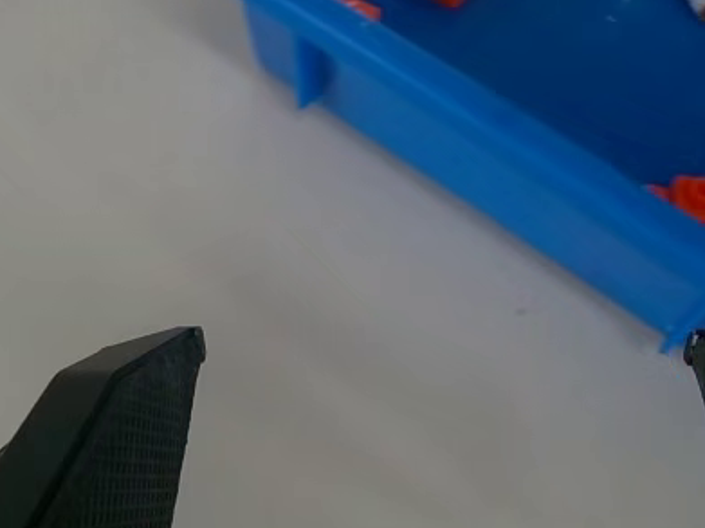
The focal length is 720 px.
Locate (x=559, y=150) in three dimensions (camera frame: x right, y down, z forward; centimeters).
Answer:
(5.1, -2.8, 17.5)

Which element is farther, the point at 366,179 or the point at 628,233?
the point at 366,179

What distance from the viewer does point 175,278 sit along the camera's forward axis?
209 mm

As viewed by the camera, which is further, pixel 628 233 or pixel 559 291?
pixel 559 291

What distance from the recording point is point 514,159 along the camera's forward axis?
0.180 metres

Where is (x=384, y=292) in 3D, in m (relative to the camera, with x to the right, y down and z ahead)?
(0.010, 0.009, 0.210)

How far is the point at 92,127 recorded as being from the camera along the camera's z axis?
0.773 ft

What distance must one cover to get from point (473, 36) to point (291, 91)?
66 millimetres

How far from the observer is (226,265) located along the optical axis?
21.2 centimetres

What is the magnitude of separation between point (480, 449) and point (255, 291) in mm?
78

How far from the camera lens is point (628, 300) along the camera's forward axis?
205 mm

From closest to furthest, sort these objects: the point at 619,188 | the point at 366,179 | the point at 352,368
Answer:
the point at 619,188 → the point at 352,368 → the point at 366,179

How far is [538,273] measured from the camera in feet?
0.709

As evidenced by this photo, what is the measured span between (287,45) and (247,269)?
0.228 feet

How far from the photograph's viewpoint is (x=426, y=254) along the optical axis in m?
0.217

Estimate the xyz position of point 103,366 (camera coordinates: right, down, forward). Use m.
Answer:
(-0.027, 0.011, 0.079)

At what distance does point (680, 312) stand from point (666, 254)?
0.032m

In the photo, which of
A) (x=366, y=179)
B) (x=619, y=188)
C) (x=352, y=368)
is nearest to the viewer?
(x=619, y=188)

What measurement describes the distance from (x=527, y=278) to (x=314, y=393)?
7.4 cm

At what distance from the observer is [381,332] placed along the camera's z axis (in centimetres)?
20.4

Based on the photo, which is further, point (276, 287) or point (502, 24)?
point (502, 24)

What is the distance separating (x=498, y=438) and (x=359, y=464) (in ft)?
0.126

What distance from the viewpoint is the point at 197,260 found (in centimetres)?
21.2
